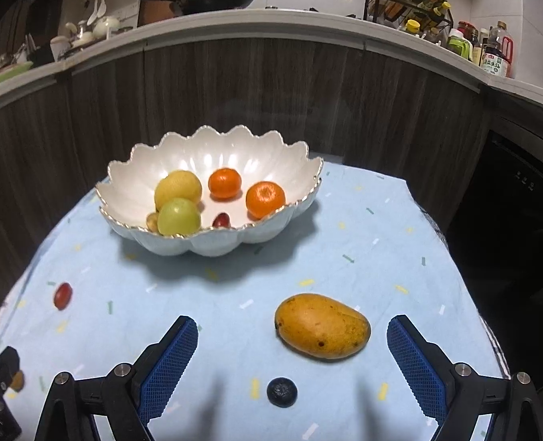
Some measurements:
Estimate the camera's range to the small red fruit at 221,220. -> 270 millimetres
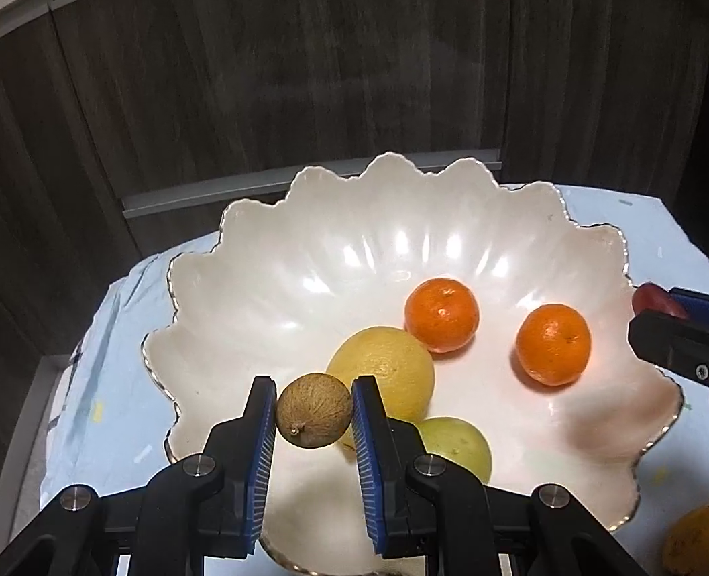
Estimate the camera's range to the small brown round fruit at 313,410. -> 107 millimetres
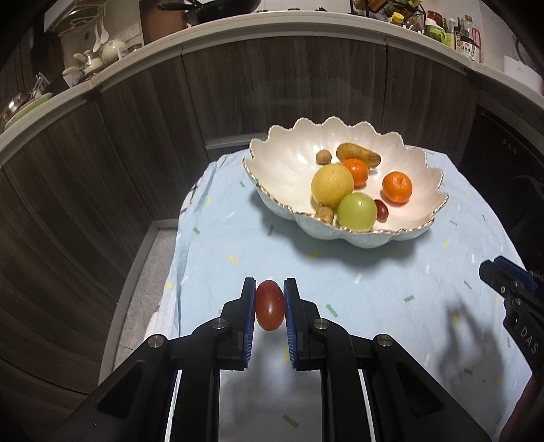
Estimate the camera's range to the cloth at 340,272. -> 212 millimetres
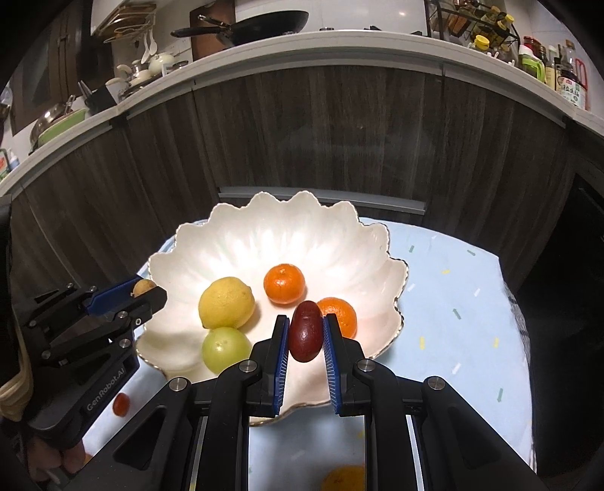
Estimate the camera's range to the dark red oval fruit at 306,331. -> 106 millimetres
